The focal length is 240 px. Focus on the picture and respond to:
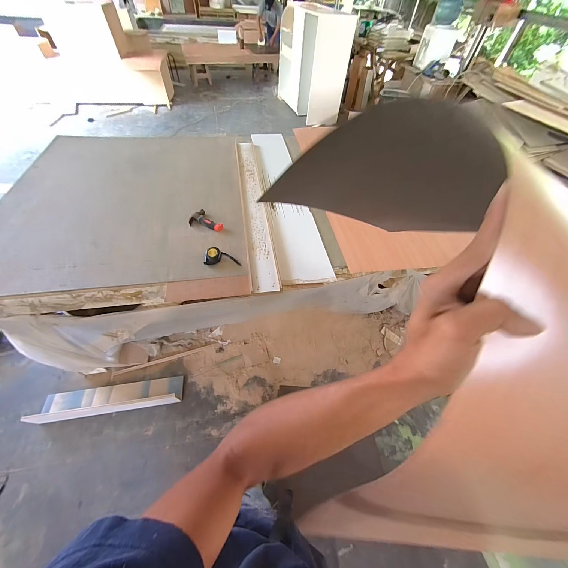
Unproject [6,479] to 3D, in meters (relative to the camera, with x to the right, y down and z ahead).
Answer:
(-1.257, 0.885, 1.089)

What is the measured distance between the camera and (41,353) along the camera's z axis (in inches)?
45.17

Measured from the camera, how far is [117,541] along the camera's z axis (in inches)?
7.32

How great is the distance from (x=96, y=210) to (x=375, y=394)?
1304mm

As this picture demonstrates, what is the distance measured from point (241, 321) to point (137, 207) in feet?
2.636

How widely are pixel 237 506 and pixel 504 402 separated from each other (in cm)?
87.5

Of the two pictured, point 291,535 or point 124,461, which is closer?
point 291,535

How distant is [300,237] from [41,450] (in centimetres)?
160.5

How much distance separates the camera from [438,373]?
181 mm

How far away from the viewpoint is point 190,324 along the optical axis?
150.2 cm

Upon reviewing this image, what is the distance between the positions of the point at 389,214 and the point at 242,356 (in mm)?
1148

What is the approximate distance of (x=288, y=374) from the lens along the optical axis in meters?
1.458

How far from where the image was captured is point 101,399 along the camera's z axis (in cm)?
129.6

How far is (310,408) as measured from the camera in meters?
0.254

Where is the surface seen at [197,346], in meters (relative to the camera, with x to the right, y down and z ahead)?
(-0.543, 0.393, 1.505)

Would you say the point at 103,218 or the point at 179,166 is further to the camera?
the point at 179,166

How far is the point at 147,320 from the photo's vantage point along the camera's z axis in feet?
3.746

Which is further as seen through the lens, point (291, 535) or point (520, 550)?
point (520, 550)

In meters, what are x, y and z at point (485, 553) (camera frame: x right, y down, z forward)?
(0.839, 1.122, 1.001)

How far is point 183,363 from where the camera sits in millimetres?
1440

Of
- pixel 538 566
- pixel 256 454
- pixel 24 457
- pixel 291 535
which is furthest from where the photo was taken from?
pixel 24 457

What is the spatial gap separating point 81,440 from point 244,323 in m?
0.983

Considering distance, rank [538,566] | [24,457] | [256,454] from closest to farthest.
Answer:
[256,454] → [538,566] → [24,457]
